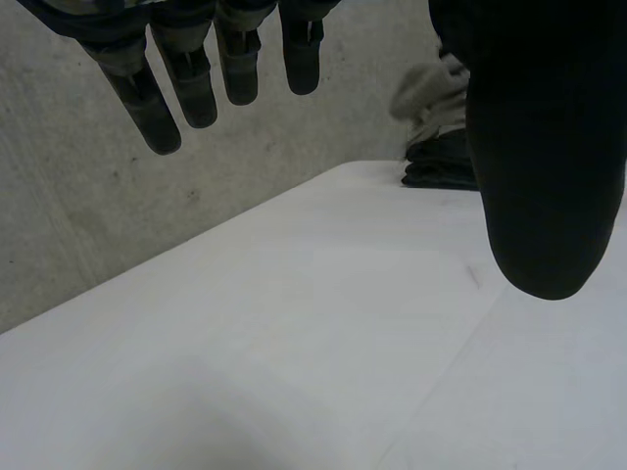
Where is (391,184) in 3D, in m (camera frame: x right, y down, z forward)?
(0.147, -0.103, 0.735)

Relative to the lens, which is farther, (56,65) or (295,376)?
(56,65)

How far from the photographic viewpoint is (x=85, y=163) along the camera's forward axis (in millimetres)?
582

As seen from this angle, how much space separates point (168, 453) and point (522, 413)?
0.811ft

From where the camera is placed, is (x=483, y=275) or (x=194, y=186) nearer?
(x=483, y=275)

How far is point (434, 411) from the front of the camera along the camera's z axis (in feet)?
0.859

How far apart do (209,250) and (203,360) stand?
0.296 meters

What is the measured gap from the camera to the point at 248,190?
0.802 meters

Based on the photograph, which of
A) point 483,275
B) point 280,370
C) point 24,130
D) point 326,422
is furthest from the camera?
point 24,130

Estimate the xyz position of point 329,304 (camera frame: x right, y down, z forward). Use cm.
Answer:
(1.6, 7.0, 41.0)

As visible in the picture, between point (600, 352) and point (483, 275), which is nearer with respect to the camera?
point (600, 352)

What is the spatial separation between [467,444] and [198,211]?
611 millimetres

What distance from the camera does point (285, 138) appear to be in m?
0.854

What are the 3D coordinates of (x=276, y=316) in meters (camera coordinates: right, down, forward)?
(-0.040, 0.084, 0.410)

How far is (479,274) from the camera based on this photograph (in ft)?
1.311

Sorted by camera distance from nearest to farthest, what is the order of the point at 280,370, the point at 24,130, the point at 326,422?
the point at 326,422 < the point at 280,370 < the point at 24,130

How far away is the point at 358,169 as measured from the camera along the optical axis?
35.32 inches

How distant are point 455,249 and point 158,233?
1.624ft

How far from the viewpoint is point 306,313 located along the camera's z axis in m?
0.404

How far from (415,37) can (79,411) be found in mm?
1237

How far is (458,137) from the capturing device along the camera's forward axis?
0.623 meters

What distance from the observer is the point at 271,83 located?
0.807m

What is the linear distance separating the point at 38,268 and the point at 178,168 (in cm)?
26.7
